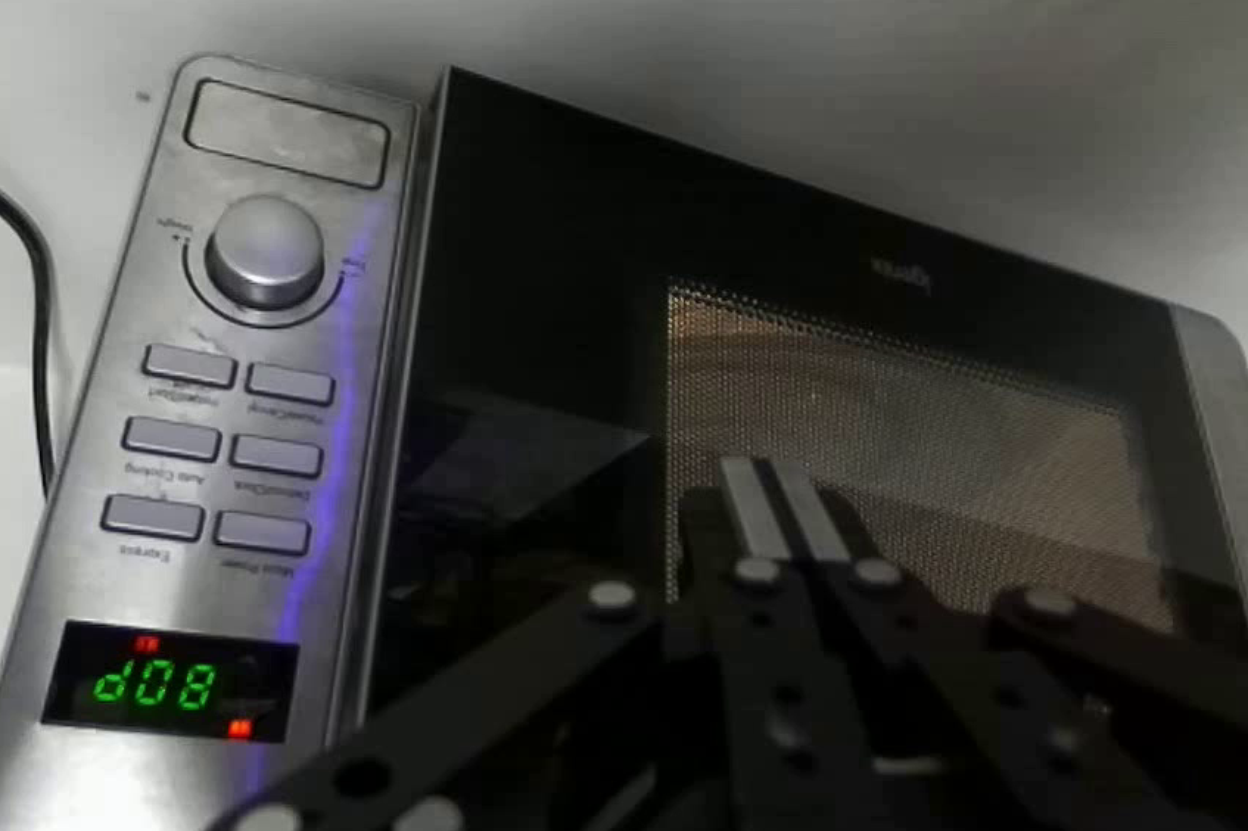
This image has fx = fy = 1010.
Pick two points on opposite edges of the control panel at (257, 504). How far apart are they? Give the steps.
Real size ≈ 8.3 cm
Endpoints: (67, 450), (383, 540)
Size in pixels = sqrt((383 - 67)^2 + (540 - 450)^2) = 329 px
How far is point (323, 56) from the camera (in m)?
0.342
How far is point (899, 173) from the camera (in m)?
0.384
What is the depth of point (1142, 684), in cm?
10.7
